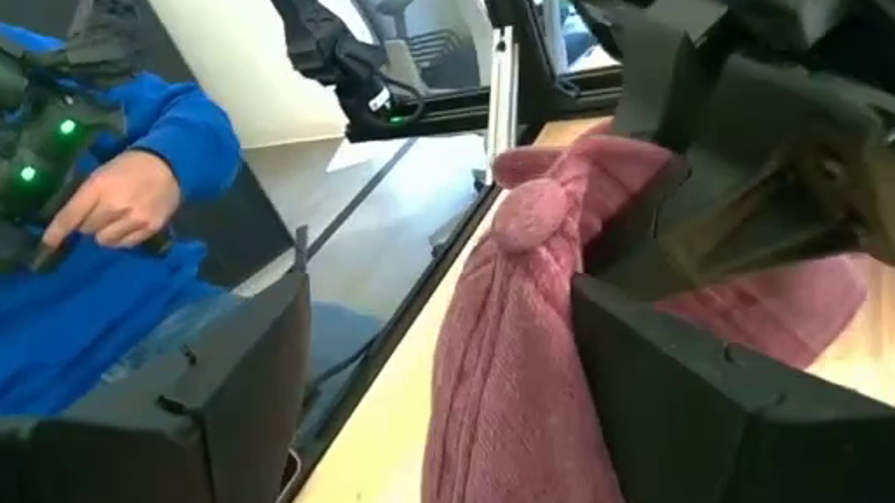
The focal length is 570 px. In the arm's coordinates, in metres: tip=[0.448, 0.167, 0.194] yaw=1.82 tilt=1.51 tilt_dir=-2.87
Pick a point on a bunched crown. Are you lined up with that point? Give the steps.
Bunched crown: at (511, 317)
Where the gripper would land if lowered straight down: (454, 317)
Gap right in the image: about 0.010 m
Gap up in the image: about -0.008 m
Image right, in the arm's axes = (cos(yaw), sin(yaw)) = (cos(1.82), sin(1.82)) = (-0.247, 0.969)
Image up, in the arm's axes = (-sin(yaw), cos(yaw)) = (-0.969, -0.247)
Move = gap right * image right + gap up * image up = 0.010 * (-0.247, 0.969) + (-0.008) * (-0.969, -0.247) = (0.005, 0.012) m
Target = tip + move = (0.448, 0.167) + (0.005, 0.012) = (0.453, 0.179) m
Distance to move = sqrt(0.005^2 + 0.012^2) = 0.013 m
Lined up (within 0.02 m)? 0.013 < 0.02, so yes
